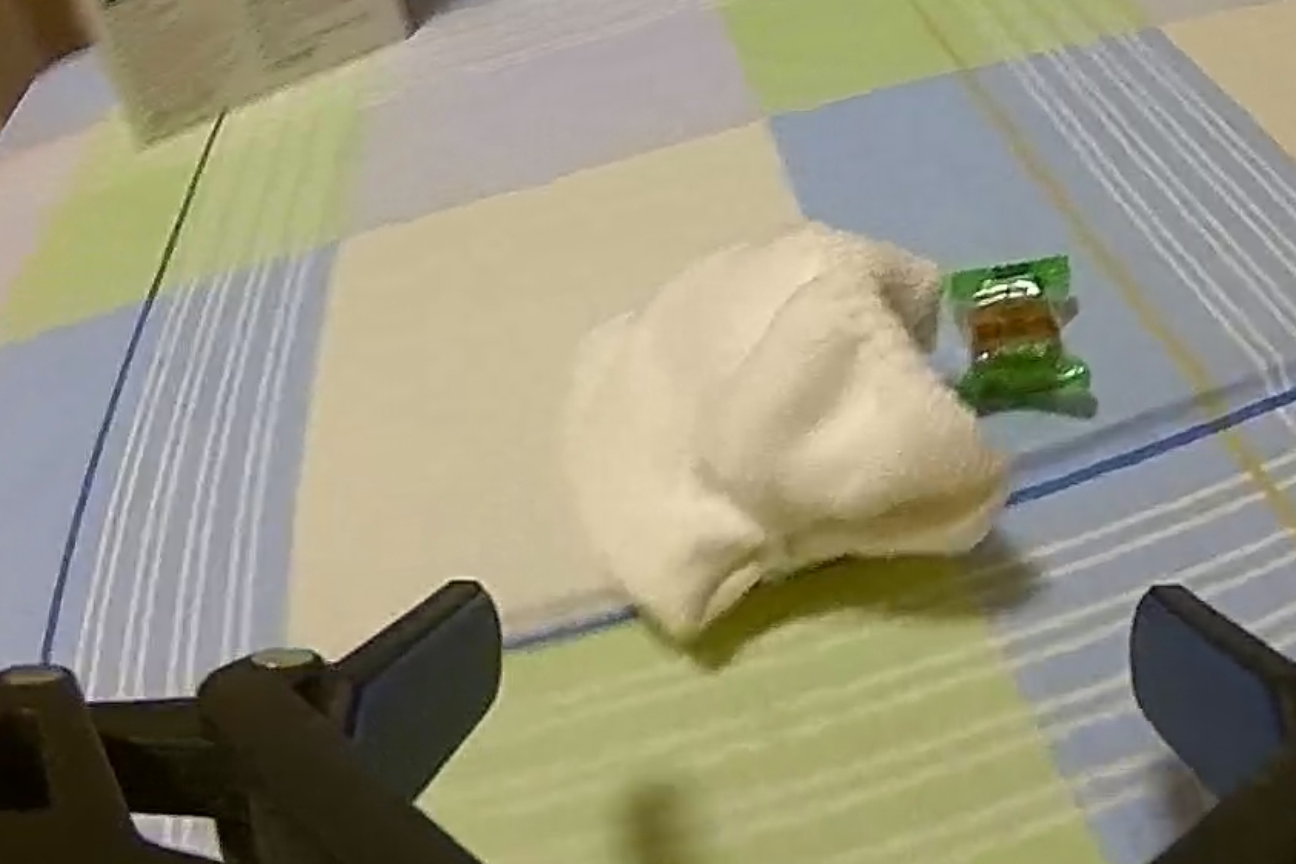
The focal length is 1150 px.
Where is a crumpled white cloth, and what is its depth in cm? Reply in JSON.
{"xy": [772, 426], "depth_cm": 20.8}
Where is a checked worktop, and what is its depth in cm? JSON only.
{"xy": [265, 418], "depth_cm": 29.4}
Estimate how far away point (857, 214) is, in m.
0.332
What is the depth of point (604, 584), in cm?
24.2
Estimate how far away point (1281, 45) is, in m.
0.382
